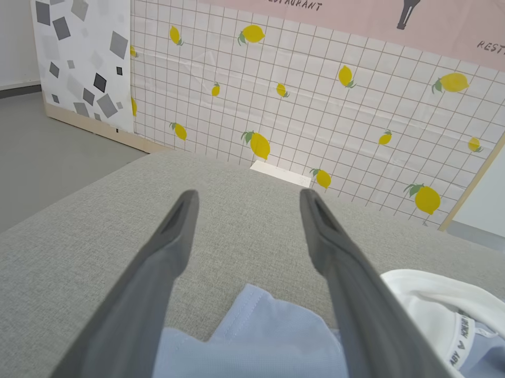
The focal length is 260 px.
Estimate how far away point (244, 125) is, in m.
0.951
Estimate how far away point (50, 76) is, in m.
1.175
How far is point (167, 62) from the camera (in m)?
0.948
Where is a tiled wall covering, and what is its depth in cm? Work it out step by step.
Pixel: (322, 124)
Edge pixels: (132, 56), (488, 155)
Size in pixels = √((488 − 132)² + (155 − 56)²) = 370 px
Actual size ≈ 123.8 cm
Distance from the camera = focal length × actual size ÷ size in pixels = 260 × 123.8 ÷ 370 = 87.0 cm
